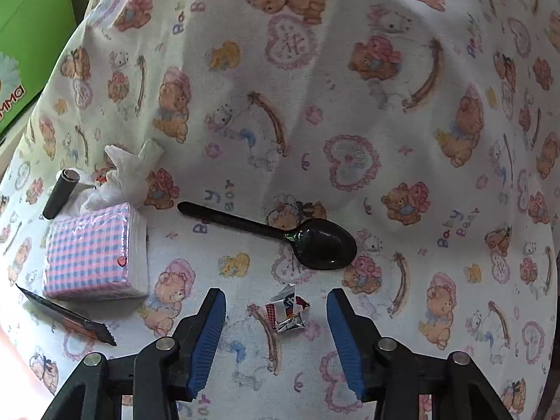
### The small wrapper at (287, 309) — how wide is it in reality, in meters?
0.022 m

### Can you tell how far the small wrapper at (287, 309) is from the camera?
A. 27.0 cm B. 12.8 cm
B

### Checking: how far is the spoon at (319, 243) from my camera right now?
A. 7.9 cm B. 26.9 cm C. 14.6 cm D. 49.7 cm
C

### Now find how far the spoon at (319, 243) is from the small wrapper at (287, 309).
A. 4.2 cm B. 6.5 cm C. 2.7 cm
A

